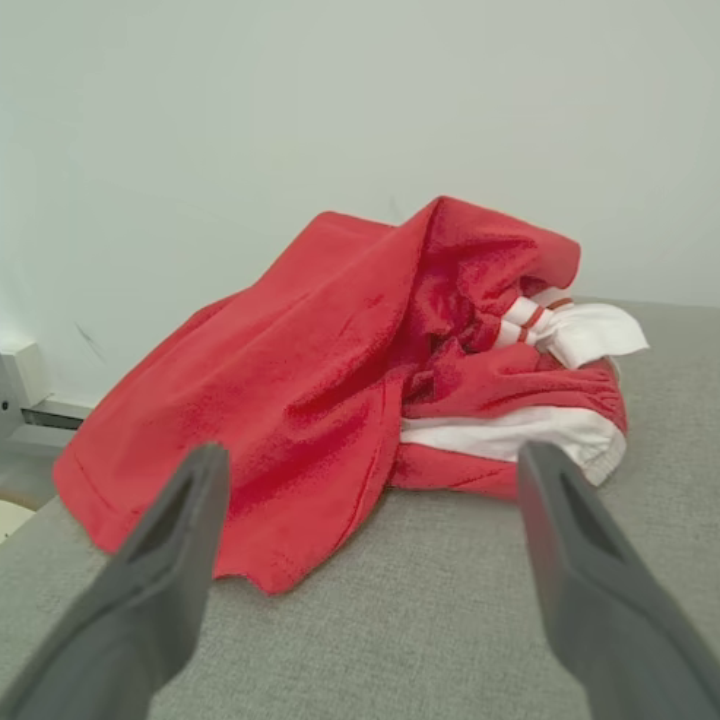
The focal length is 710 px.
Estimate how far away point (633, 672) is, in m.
0.07
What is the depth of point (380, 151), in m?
0.70
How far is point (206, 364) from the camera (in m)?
0.37
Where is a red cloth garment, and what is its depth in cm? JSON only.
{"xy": [367, 351], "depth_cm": 31.5}
